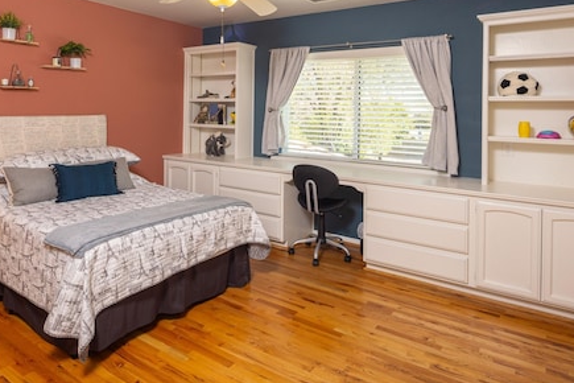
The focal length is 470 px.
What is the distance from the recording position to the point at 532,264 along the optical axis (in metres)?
3.41

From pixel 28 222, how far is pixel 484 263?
10.7ft

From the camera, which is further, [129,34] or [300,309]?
[129,34]

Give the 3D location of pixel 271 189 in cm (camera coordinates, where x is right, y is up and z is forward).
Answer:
(-17, 2, 475)

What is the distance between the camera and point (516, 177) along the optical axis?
4.05 metres

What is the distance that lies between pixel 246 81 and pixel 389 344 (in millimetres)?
3555

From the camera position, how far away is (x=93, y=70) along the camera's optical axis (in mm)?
4639

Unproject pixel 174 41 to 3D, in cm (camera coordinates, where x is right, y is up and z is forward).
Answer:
(-137, 182, 554)

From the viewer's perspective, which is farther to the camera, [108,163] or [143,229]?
[108,163]

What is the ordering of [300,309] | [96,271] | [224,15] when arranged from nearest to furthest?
[96,271] < [300,309] < [224,15]

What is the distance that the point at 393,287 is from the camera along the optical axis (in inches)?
154

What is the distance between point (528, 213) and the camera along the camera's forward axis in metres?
3.39

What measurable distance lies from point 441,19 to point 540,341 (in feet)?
9.32

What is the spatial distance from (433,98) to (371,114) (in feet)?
2.26

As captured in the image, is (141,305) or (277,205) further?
(277,205)

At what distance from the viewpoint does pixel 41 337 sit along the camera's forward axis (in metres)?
2.81

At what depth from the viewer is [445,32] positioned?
14.3 ft

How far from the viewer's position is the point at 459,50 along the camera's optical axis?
4.30 m

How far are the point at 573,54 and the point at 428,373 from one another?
100 inches

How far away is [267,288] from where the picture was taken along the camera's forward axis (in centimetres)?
378

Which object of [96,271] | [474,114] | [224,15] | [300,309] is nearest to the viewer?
[96,271]

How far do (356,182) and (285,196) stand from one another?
0.82m

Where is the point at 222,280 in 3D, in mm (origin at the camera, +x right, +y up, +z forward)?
(-508, -691, 3615)
